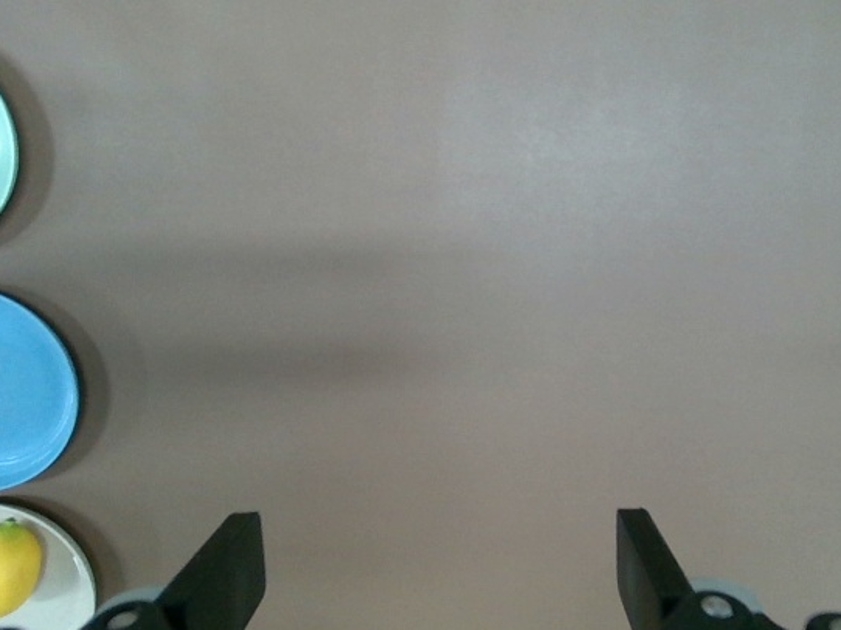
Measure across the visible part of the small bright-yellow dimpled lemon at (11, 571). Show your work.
Actual size ≈ 8.2 cm
Endpoints: (11, 519), (11, 612)
Size in pixels = 612 - 519 = 93 px
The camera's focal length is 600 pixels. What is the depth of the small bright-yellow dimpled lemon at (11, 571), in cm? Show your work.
Distance = focal length · actual size / size in pixels = 600 · 8.2 / 93 = 52.9 cm
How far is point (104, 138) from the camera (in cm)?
53.6
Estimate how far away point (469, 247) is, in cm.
56.1
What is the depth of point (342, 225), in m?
0.555
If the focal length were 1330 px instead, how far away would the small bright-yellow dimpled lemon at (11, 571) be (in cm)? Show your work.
Distance = focal length · actual size / size in pixels = 1330 · 8.2 / 93 = 117.3 cm
